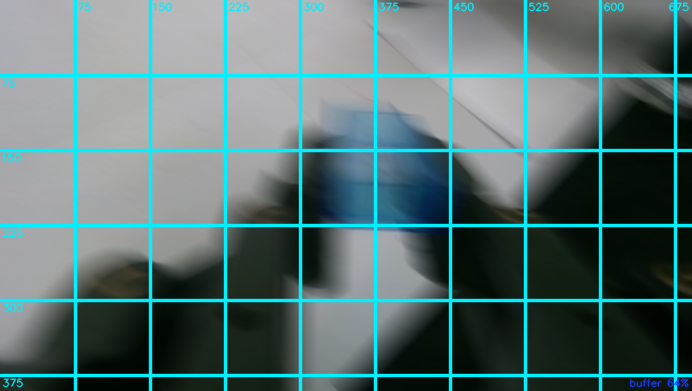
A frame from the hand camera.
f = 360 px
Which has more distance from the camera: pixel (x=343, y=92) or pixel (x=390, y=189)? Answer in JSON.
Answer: {"estimate": "pixel (x=343, y=92)"}
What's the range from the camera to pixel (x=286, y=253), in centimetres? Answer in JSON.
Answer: {"estimate_cm": 6.8}
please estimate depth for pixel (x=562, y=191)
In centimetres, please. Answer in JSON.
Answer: {"estimate_cm": 26.0}
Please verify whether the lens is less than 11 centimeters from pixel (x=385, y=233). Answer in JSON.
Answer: {"estimate": false}
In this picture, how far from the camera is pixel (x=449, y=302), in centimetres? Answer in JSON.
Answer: {"estimate_cm": 18.9}
